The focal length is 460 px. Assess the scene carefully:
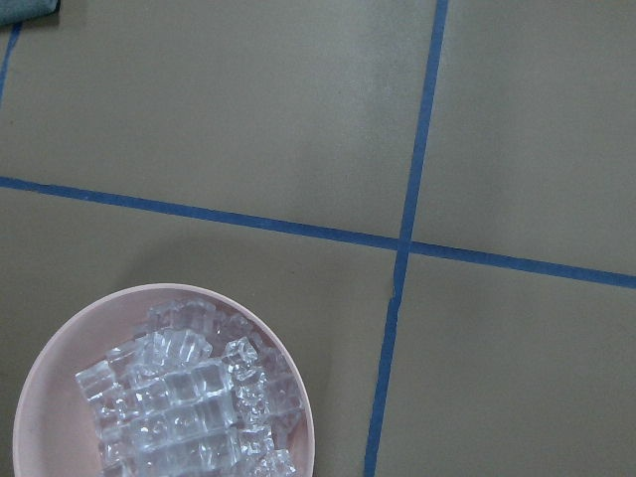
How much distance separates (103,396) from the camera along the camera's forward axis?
35.2 cm

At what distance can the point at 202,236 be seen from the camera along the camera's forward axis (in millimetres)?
409

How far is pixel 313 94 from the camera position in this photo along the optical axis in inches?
16.31

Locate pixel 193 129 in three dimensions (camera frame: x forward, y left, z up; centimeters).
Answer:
(42.2, 11.6, 9.8)

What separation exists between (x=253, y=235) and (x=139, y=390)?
0.152m

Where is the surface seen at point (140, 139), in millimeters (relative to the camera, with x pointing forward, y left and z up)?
(426, 165, 90)

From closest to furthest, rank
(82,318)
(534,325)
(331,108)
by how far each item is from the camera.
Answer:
1. (82,318)
2. (534,325)
3. (331,108)

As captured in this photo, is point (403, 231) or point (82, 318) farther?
point (403, 231)

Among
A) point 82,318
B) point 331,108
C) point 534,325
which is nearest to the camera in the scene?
point 82,318

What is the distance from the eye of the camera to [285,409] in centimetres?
32.8

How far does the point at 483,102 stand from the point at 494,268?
144 mm

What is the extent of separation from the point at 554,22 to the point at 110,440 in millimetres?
503

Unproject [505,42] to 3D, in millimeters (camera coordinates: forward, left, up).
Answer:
(403, -163, 171)

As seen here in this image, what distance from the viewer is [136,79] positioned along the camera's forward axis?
17.03 inches

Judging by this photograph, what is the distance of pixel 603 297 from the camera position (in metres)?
0.372

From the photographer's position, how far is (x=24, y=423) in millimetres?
310

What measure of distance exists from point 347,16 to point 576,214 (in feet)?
0.870

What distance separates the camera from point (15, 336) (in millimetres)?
416

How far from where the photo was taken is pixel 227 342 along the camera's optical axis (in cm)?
34.4

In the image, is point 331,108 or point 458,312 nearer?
point 458,312

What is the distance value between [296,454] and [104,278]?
0.229 m

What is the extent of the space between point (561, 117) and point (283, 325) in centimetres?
29.7

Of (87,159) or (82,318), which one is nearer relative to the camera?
(82,318)
